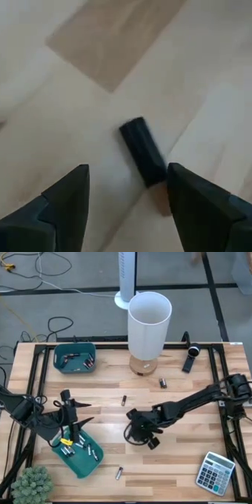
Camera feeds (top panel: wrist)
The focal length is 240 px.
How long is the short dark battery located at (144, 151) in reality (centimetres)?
around 3.4 centimetres

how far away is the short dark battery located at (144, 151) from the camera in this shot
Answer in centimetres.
around 12.1 centimetres

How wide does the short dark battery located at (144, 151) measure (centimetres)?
around 1.3 centimetres

